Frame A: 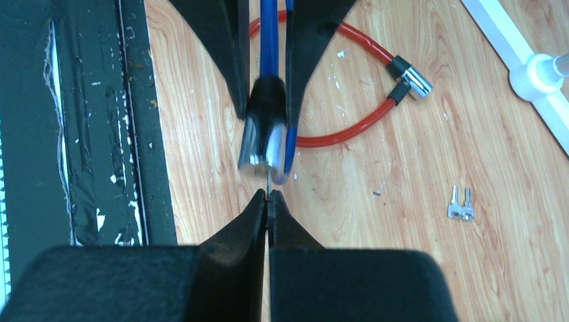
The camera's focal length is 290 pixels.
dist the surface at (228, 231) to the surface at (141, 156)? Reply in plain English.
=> It's about 26 cm.
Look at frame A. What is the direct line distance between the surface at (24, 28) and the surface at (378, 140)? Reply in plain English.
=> Straight line: 41 cm.
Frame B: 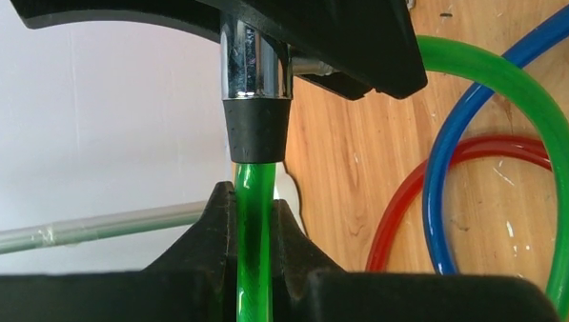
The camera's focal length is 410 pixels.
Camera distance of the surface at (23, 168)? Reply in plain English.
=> Roughly 57 cm from the viewpoint.
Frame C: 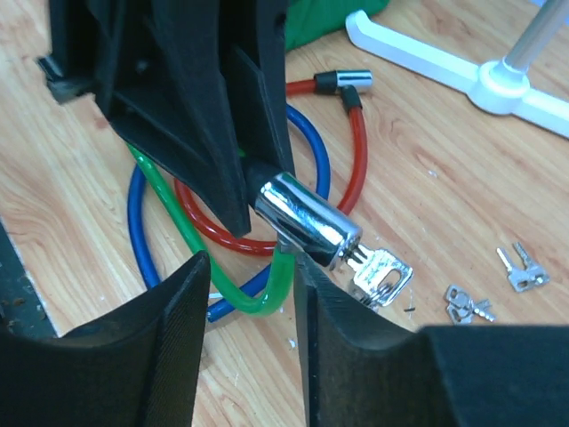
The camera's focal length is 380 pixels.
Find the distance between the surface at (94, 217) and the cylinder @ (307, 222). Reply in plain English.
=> Estimated: 25 cm.
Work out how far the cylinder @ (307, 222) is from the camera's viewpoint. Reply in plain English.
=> 14 cm, roughly.
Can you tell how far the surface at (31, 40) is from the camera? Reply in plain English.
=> 41 cm, roughly.
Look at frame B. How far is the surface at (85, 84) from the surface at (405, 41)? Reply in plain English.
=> Looks like 60 cm.
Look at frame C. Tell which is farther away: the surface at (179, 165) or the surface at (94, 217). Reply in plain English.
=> The surface at (94, 217) is further.
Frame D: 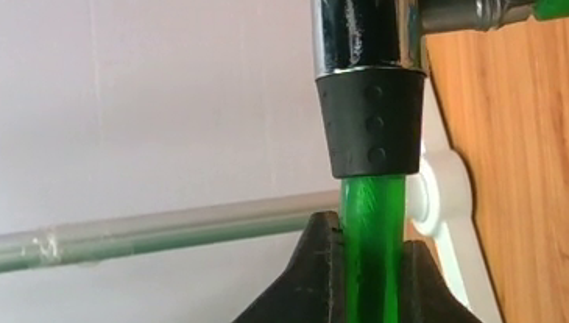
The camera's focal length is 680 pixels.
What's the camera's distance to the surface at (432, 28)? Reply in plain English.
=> 12 cm, roughly.
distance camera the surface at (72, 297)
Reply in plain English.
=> Looks like 61 cm.
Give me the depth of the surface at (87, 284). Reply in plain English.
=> Close to 62 cm.
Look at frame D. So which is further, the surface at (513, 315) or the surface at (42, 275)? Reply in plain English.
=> The surface at (42, 275) sits farther back.
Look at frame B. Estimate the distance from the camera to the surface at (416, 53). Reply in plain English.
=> The surface at (416, 53) sits about 13 cm away.
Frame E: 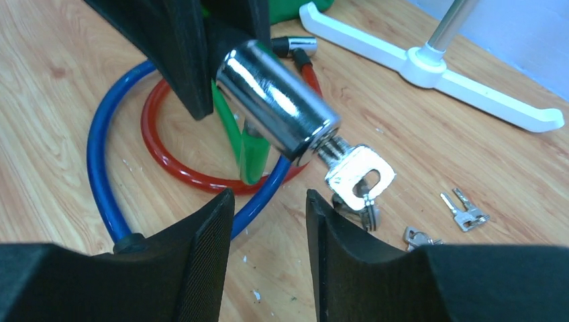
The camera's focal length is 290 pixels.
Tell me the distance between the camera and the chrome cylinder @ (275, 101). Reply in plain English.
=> Its depth is about 8 cm.
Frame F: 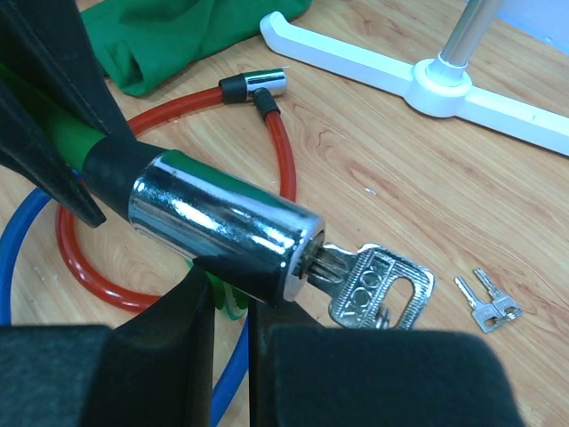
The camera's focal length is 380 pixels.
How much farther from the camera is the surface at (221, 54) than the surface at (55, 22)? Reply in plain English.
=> My estimate is 31 cm.
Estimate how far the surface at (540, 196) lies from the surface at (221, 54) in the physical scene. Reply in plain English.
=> Just about 33 cm.
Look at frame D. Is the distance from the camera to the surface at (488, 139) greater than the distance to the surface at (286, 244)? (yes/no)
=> No.
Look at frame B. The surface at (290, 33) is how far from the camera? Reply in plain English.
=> The surface at (290, 33) sits about 11 cm away.
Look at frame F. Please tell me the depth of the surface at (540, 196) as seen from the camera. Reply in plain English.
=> Approximately 35 cm.
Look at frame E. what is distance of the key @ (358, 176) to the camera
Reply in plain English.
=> Roughly 9 cm.
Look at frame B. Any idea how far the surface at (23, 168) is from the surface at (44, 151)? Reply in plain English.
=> About 4 cm, straight-line.
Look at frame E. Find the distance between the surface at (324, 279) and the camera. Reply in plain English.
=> Somewhere near 8 cm.
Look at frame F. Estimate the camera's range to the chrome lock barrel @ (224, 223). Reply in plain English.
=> About 8 cm from the camera.
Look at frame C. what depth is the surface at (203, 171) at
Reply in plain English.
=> Roughly 16 cm from the viewpoint.
